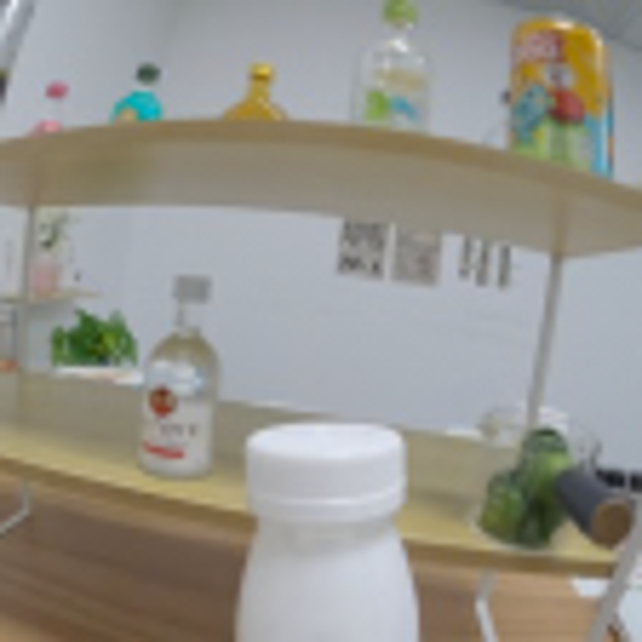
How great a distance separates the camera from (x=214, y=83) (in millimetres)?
2089

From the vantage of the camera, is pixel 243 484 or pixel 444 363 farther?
pixel 444 363

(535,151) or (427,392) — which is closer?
(535,151)

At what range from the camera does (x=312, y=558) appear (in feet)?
0.30

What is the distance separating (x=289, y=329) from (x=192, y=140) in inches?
74.41

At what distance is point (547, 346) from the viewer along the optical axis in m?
0.38

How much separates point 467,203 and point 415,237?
180.2 centimetres

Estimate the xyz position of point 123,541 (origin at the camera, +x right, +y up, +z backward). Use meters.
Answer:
(-0.197, -0.210, -0.430)

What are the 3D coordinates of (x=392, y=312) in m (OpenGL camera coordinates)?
(0.292, 0.041, -2.042)

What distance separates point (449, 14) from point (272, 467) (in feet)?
8.15

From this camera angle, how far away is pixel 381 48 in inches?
8.84

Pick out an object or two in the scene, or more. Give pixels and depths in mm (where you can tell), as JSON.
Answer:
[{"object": "clear labelled bottle", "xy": [174, 386]}, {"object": "two-tier wooden shelf", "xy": [289, 157], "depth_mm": 225}, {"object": "white plastic bottle", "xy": [323, 604], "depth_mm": 89}, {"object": "green plant", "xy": [94, 341], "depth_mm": 1432}, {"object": "can", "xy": [564, 88], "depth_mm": 196}]

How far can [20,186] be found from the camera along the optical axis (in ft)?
0.98

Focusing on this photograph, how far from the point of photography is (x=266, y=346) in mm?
2106

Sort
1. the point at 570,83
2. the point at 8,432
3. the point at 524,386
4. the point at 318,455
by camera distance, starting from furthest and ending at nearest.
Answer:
the point at 524,386, the point at 8,432, the point at 570,83, the point at 318,455

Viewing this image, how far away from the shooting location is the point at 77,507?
48.4 centimetres

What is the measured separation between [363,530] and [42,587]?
1.238 feet

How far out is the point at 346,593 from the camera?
9.0 centimetres
